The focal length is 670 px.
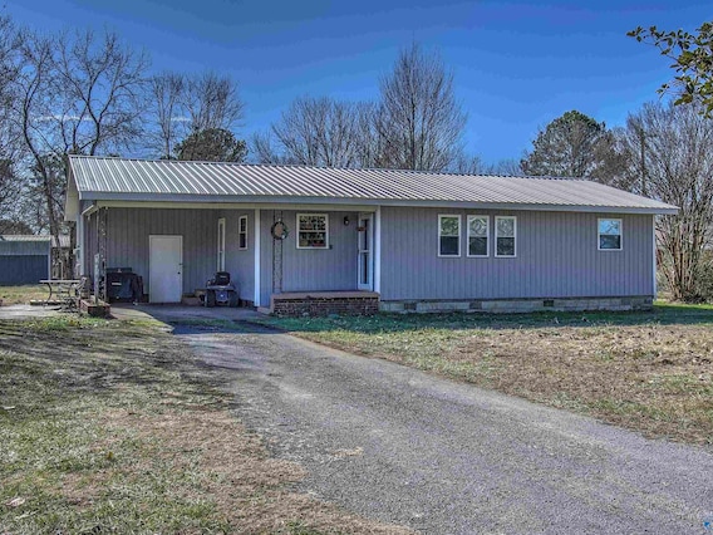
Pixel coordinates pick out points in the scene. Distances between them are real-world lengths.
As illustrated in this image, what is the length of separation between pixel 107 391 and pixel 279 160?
30626 millimetres

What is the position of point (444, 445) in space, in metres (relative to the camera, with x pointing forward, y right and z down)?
(4.75, 0.63, 1.26)

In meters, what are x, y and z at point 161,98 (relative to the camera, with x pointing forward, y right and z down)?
(34.68, -10.15, -8.78)

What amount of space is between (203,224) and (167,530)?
15.5m

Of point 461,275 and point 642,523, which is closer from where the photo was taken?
point 642,523

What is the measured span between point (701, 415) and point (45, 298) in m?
17.4

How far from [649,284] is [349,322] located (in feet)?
29.7

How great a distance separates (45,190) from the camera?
105 feet

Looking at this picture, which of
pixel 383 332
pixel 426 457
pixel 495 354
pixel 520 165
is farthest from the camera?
pixel 520 165

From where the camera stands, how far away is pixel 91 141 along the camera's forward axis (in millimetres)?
31671

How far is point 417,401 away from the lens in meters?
6.22

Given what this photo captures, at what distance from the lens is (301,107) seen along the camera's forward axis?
3558 centimetres

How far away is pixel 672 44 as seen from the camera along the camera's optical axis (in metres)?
4.73

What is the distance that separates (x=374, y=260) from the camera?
15.2m

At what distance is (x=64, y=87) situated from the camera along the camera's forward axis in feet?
101

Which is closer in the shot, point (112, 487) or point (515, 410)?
point (112, 487)

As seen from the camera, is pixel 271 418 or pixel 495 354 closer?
pixel 271 418

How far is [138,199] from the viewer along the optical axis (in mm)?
13117

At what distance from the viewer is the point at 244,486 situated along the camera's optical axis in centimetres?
384

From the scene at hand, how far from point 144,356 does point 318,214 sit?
24.4ft

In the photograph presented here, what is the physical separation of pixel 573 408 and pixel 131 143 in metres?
30.3

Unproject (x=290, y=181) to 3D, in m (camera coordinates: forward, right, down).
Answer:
(15.90, -1.57, -2.05)

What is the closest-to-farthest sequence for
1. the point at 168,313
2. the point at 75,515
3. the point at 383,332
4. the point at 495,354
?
the point at 75,515, the point at 495,354, the point at 383,332, the point at 168,313
